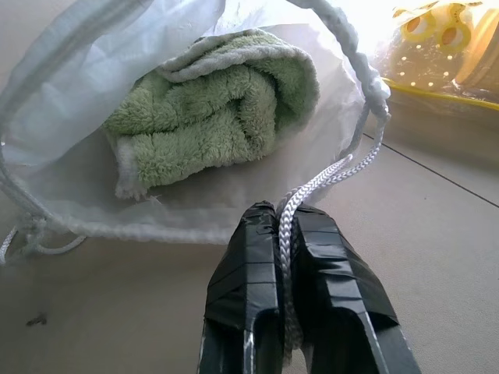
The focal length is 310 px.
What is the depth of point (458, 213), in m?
0.173
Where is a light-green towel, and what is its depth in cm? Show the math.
Pixel: (219, 105)
Opposite edges: (110, 137), (314, 71)
Size in pixels = √((314 - 110)² + (137 - 71)²) = 214 px
Physical size ≈ 10.6 cm
Depth = focal length · physical size / size in pixels = 310 · 10.6 / 214 = 15.4 cm
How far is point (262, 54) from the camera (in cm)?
14.0
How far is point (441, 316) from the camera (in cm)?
13.5
